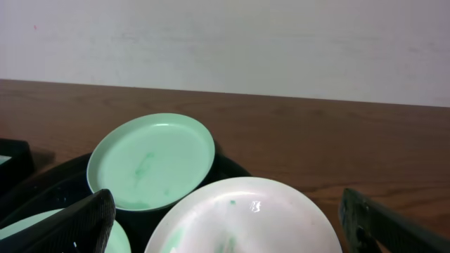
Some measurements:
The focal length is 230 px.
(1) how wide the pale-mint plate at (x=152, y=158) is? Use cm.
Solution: Somewhere near 18cm.
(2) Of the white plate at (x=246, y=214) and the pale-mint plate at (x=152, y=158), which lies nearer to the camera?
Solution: Pretty sure it's the white plate.
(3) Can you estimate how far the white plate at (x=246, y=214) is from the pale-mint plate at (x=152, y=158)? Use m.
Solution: It comes to 0.17m.
